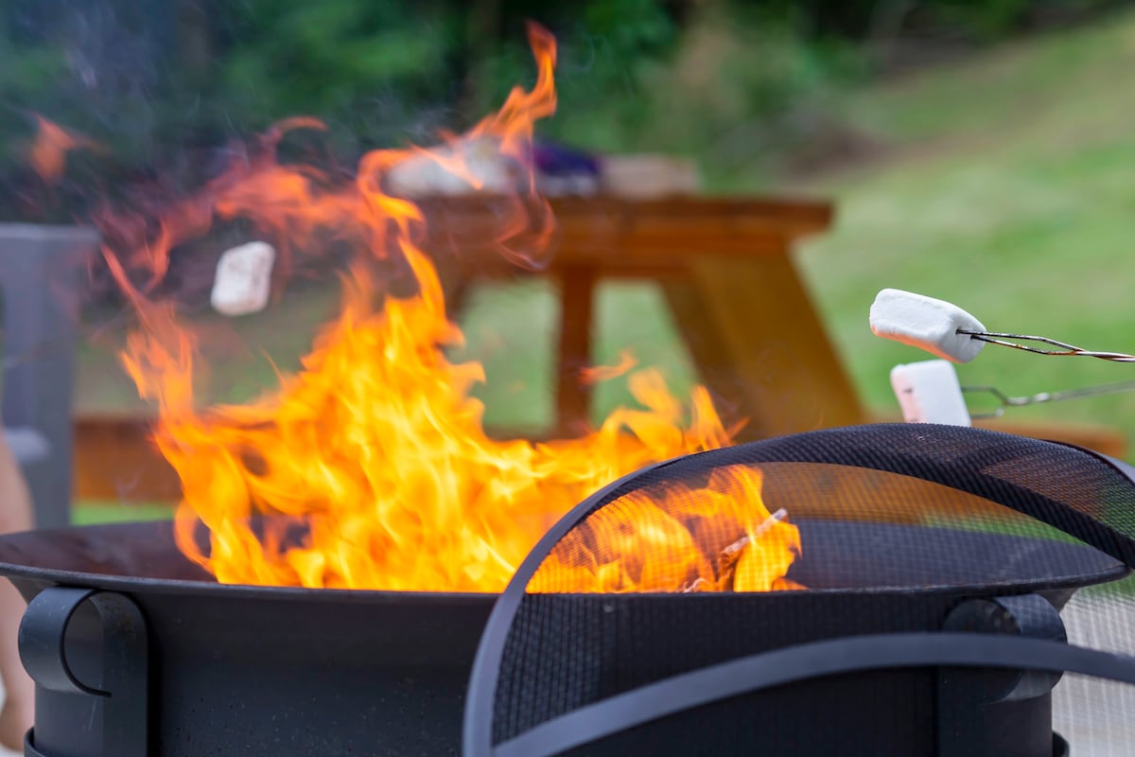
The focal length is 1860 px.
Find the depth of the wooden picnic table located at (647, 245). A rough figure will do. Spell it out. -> Two hundred seventy-eight centimetres.
